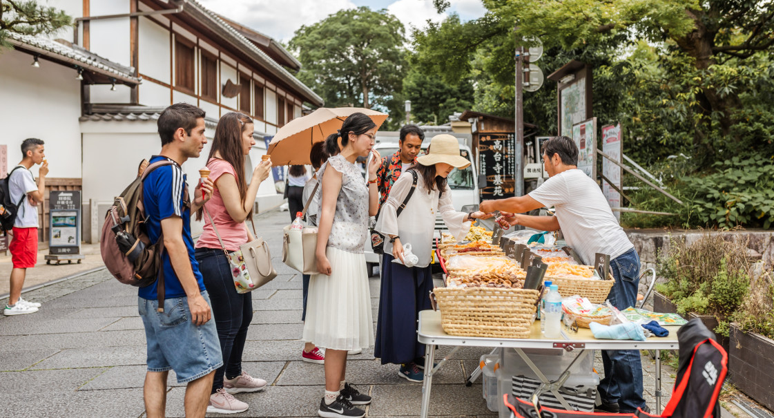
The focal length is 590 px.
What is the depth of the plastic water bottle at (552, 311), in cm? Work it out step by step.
Edges: (553, 284), (550, 338)
Real span: about 26.7 cm
Span in pixels = sqrt((553 - 550)^2 + (338 - 284)^2) = 54 px
Depth = focal length * real span / span in pixels = 590 * 26.7 / 54 = 291.7 cm
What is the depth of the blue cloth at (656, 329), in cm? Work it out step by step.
Edges: (641, 325), (668, 333)
Real span: about 14.0 cm
Span in pixels = sqrt((668 - 641)^2 + (333 - 325)^2) = 28 px
Depth = focal length * real span / span in pixels = 590 * 14.0 / 28 = 295.0 cm
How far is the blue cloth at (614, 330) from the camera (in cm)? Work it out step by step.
Edges: (590, 329), (643, 331)
Real span: about 25.2 cm
Span in pixels = sqrt((643 - 590)^2 + (331 - 329)^2) = 53 px
Depth = focal length * real span / span in pixels = 590 * 25.2 / 53 = 280.5 cm
